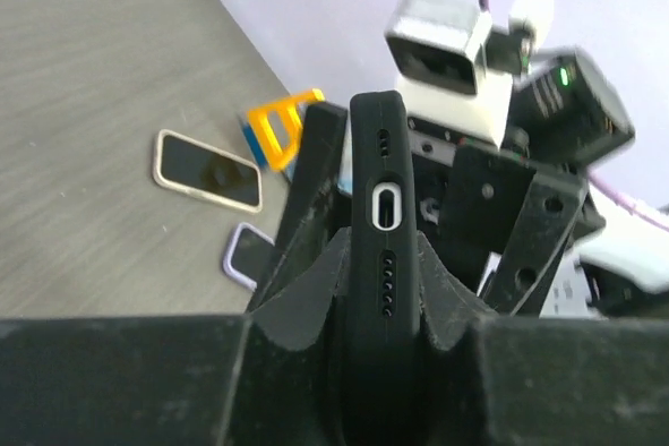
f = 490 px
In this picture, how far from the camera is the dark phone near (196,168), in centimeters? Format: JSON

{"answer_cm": 61.6}

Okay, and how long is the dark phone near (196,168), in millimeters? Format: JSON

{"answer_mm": 141}

